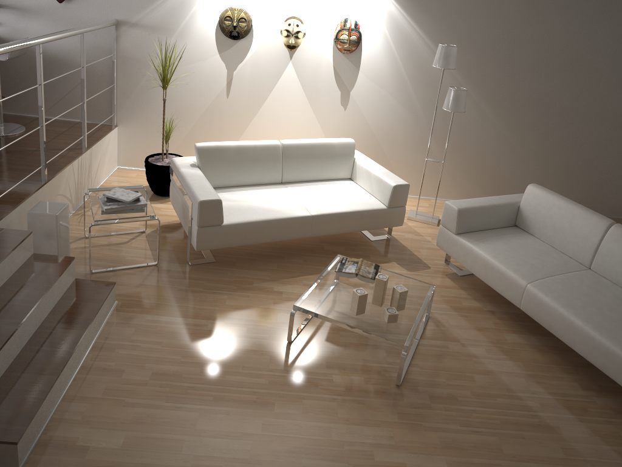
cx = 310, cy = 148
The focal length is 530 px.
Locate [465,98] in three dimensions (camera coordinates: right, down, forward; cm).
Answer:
(136, -44, 469)

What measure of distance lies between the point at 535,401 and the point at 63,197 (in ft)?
11.8

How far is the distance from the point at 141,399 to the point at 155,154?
108 inches

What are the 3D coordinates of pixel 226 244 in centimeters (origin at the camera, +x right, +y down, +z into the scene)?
(-60, 69, 379)

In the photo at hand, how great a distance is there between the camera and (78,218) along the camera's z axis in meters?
4.37

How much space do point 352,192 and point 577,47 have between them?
272cm

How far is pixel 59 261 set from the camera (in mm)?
3206

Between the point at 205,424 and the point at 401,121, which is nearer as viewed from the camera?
the point at 205,424

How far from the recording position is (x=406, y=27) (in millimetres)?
5122

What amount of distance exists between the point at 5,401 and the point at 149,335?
0.85m

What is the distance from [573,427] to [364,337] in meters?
1.21

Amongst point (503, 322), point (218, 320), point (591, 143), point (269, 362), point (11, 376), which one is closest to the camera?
point (11, 376)

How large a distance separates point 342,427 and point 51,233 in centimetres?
215

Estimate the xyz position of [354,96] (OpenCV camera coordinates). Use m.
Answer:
(0.43, -0.51, 5.32)

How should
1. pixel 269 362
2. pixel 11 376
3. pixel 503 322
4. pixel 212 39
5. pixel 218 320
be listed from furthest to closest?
pixel 212 39, pixel 503 322, pixel 218 320, pixel 269 362, pixel 11 376

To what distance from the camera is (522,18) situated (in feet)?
16.8

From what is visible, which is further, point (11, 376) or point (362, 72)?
point (362, 72)

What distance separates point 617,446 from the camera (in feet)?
8.92

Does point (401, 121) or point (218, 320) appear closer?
point (218, 320)

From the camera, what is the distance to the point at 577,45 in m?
5.19

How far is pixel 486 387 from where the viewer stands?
302cm

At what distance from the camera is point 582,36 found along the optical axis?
17.0 ft

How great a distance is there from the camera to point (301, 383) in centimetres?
288
